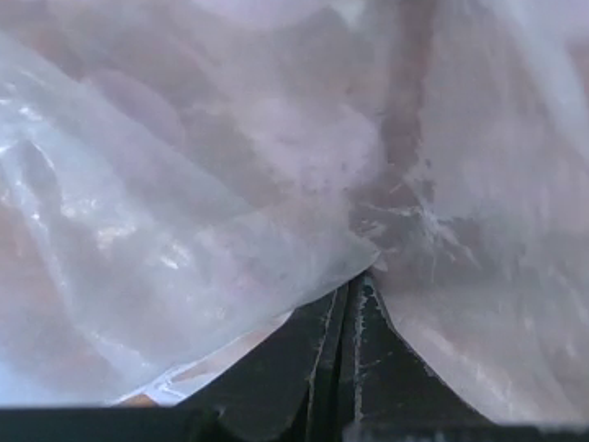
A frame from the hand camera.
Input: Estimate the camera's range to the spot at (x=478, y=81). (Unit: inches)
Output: About 4.5 inches
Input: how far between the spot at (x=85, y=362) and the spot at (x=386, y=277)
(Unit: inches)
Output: About 3.8 inches
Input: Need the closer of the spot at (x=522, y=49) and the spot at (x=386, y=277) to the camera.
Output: The spot at (x=522, y=49)
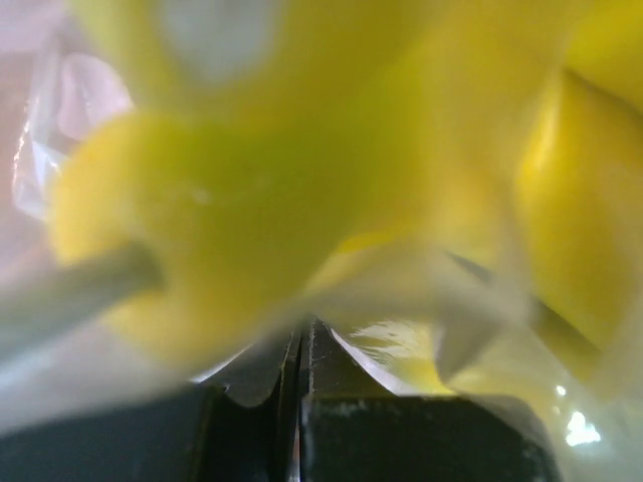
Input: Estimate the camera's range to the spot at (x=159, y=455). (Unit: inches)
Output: About 1.2 inches
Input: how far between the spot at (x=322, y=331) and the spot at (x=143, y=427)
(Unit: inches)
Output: About 3.4 inches
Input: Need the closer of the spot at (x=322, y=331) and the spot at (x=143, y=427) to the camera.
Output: The spot at (x=143, y=427)
